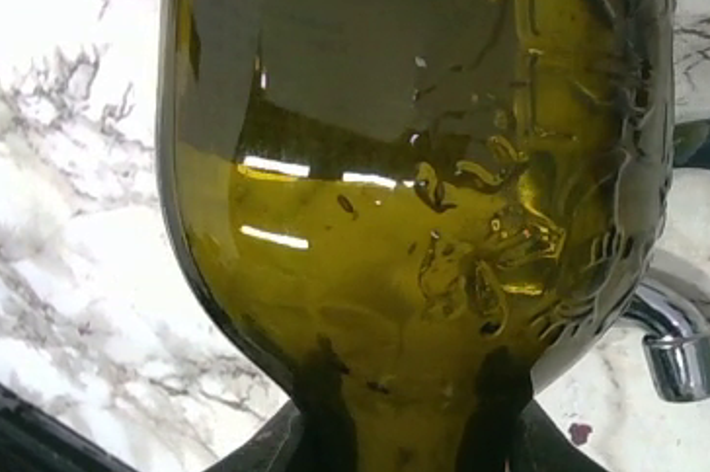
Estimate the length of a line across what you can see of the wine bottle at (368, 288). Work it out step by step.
Physical size ~ 5.6 cm
Opposite edges: (194, 287), (631, 291)
Size in pixels = sqrt((631 - 194)**2 + (291 - 287)**2) = 437 px
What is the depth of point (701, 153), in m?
0.207
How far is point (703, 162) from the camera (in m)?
0.207
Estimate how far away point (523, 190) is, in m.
0.085
